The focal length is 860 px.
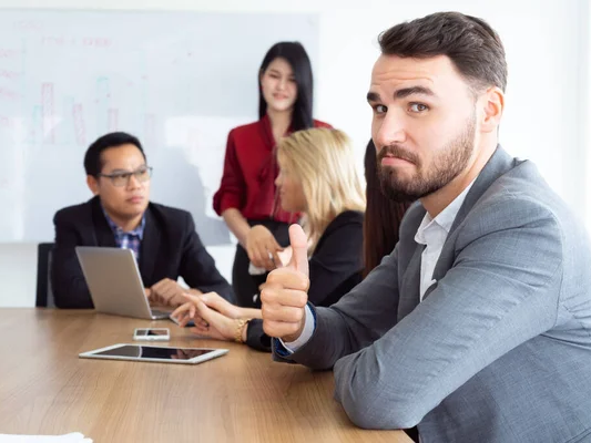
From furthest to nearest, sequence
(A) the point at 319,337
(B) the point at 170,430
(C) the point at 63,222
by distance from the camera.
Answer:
1. (C) the point at 63,222
2. (A) the point at 319,337
3. (B) the point at 170,430

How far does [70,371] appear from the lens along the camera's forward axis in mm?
1678

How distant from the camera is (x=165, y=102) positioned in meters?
4.60

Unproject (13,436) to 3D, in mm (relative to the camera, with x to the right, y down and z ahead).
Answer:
(-378, 289, 1150)

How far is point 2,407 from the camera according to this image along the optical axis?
1377 millimetres

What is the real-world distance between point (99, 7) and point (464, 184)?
3469 millimetres

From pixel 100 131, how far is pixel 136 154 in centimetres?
100

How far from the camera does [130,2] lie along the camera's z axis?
15.3ft

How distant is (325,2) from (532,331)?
369 centimetres

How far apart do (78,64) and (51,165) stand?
56 centimetres

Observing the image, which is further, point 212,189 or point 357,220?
point 212,189

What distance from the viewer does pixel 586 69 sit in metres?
4.75

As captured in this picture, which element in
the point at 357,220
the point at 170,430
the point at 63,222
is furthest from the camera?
the point at 63,222

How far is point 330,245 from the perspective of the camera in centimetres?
277

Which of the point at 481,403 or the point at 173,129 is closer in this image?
the point at 481,403

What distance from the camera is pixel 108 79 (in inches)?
180

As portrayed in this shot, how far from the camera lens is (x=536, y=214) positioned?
52.6 inches

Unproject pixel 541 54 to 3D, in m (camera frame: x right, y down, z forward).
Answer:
(1.39, -0.94, 4.83)

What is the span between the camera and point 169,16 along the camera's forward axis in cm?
461

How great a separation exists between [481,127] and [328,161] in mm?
1465

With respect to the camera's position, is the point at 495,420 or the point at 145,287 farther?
the point at 145,287

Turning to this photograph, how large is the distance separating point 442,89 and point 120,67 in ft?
10.9

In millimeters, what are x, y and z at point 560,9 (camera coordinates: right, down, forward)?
(1494, -1197, 4831)
